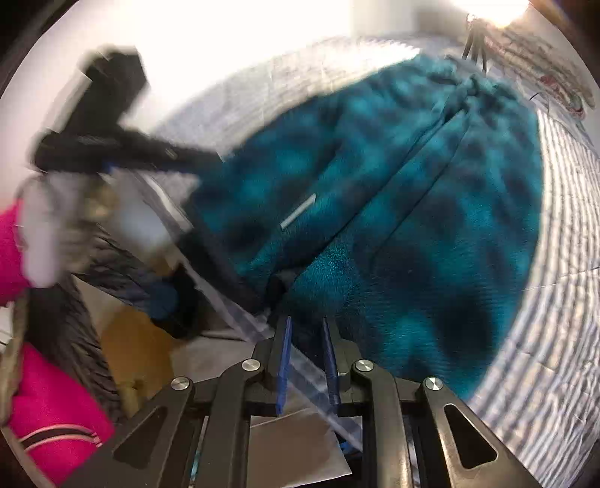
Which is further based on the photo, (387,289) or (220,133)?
(220,133)

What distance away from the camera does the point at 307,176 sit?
18.0 centimetres

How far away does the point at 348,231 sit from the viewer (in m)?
0.151

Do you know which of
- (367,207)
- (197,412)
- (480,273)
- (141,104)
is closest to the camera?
(197,412)

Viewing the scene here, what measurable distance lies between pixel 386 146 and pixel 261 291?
0.500ft

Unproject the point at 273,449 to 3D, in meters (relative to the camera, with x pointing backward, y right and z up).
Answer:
(-0.262, -0.042, -0.282)

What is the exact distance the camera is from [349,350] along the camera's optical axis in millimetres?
87

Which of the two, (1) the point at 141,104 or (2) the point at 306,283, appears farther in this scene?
(1) the point at 141,104

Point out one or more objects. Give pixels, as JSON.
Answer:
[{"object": "pink sleeve", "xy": [45, 413]}]

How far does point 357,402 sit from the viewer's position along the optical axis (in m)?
0.064

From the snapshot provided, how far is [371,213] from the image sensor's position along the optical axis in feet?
0.499

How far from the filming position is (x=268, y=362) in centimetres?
7.8

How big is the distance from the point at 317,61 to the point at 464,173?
0.422 meters

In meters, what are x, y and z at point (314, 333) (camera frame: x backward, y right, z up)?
(-0.133, 0.008, -0.043)

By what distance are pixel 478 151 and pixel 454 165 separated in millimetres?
34

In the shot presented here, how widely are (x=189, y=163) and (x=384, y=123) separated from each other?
0.190 metres

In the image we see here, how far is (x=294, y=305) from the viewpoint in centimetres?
13.8

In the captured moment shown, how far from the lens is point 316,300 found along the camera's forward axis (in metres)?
0.137
